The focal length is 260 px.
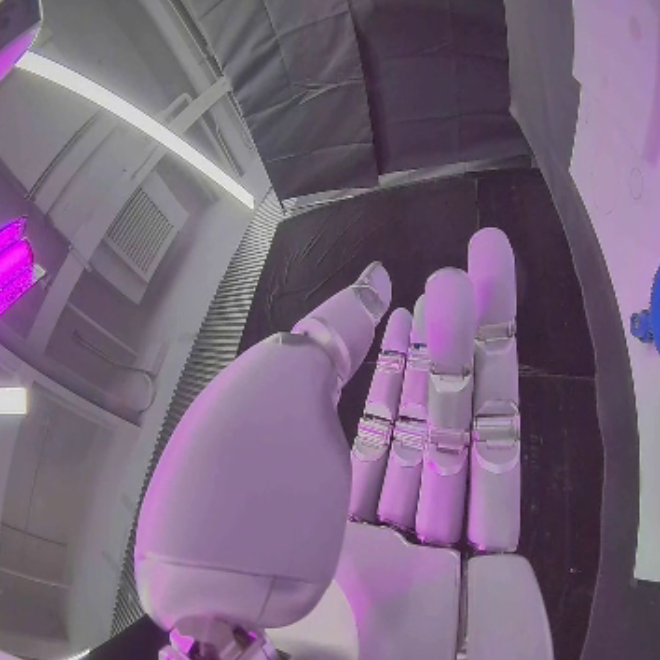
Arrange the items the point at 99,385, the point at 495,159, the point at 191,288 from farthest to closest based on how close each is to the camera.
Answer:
the point at 191,288
the point at 99,385
the point at 495,159

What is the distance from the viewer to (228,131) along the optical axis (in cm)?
224.9

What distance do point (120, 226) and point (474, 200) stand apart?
6.856 feet

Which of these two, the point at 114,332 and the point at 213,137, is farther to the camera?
the point at 213,137

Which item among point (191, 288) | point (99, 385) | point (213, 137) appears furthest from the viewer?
point (213, 137)

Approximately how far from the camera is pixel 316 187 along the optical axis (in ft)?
4.620

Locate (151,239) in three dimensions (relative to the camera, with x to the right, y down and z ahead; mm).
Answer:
(-1304, -578, 1580)

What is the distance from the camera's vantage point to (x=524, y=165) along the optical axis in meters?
0.906

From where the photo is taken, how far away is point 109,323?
130.3cm

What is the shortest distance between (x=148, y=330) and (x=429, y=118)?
6.367ft

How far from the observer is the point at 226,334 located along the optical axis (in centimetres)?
123.5

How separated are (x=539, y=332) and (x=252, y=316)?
117.0 centimetres

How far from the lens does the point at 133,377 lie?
1360 millimetres

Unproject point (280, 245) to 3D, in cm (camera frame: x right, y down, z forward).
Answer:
(-27.4, -38.6, 138.9)

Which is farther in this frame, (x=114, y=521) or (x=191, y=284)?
(x=191, y=284)

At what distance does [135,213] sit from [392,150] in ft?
5.611

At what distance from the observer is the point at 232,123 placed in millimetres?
2213

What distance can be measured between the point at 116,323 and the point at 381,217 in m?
1.708

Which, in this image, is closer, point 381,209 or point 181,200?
point 381,209

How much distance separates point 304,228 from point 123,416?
1.446 metres

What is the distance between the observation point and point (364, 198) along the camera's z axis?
1260mm

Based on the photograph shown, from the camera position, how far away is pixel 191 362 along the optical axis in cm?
128.9

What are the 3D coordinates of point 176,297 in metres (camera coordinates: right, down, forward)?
(-1.112, -0.219, 1.646)
